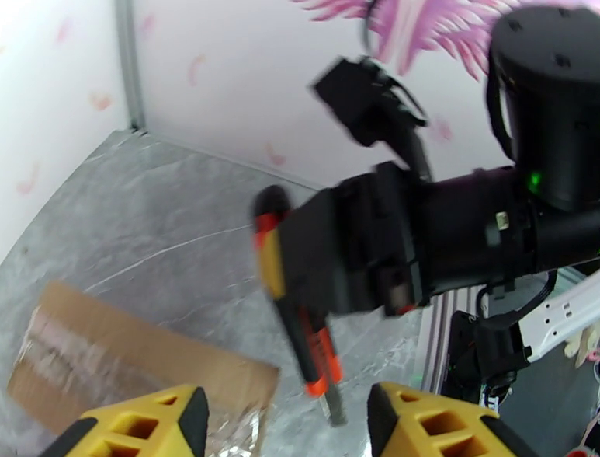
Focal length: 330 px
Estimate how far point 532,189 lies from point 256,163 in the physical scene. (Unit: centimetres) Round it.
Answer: 61 centimetres
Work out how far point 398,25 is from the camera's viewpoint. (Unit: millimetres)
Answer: 396 millimetres
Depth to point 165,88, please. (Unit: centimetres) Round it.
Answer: 60 centimetres
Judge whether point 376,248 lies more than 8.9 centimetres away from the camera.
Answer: yep
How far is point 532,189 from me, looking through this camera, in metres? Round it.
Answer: 0.10 metres
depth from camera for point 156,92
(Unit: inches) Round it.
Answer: 24 inches
